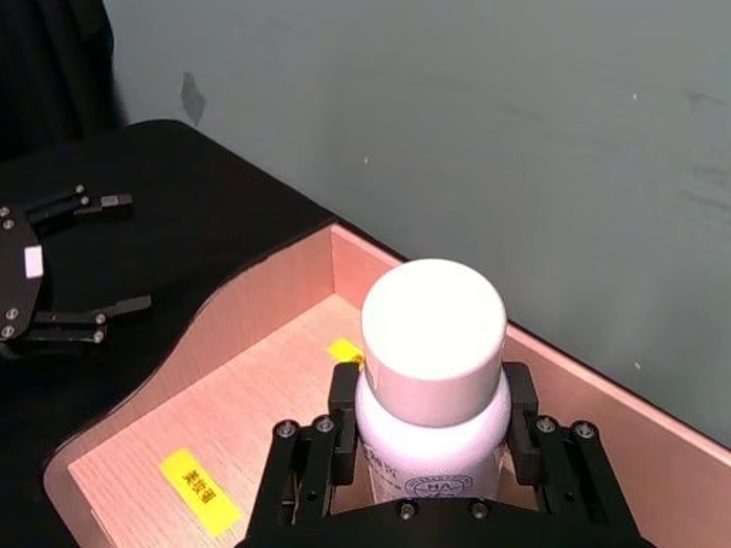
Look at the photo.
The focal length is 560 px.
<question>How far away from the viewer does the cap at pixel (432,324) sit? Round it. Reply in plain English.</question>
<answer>The cap at pixel (432,324) appears at a camera distance of 13 centimeters.</answer>
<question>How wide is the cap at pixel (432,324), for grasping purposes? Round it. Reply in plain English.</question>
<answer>The true width of the cap at pixel (432,324) is 3 centimeters.</answer>
